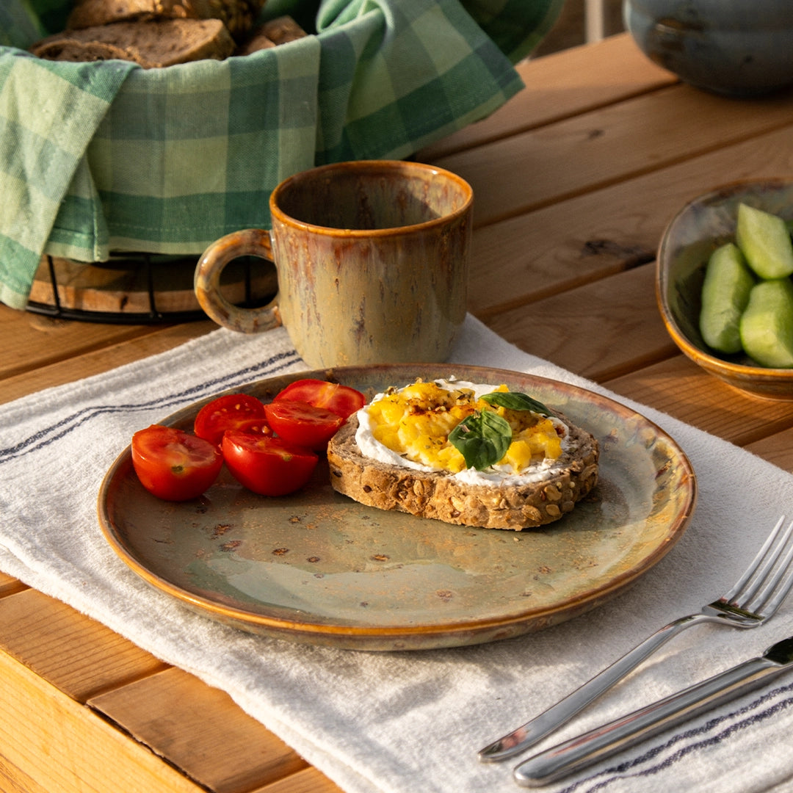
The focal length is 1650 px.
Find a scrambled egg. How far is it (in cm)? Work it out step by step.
Pixel: (441, 413)
Edge pixels: (368, 413), (560, 442)
Apparent size = √((560 − 368)² + (442 − 413)²) = 194 px
Physical size ≈ 7.8 cm
Distance from the camera = focal length × physical size ÷ apparent size = 1650 × 7.8 ÷ 194 = 66.3 cm
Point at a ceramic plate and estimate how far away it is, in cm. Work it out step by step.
Pixel: (407, 555)
Edge pixels: (127, 560), (688, 517)
Apparent size = √((688 − 127)² + (560 − 517)²) = 563 px
Physical size ≈ 21.9 cm
Distance from the camera = focal length × physical size ÷ apparent size = 1650 × 21.9 ÷ 563 = 64.2 cm
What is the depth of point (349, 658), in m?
0.602
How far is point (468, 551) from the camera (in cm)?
64.3
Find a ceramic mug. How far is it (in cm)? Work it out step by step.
Pixel: (356, 263)
Edge pixels: (197, 294), (470, 244)
Apparent size = √((470 − 197)² + (294 − 244)²) = 278 px
Physical size ≈ 13.0 cm
Distance from the camera = focal length × physical size ÷ apparent size = 1650 × 13.0 ÷ 278 = 77.2 cm
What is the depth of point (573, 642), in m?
0.607
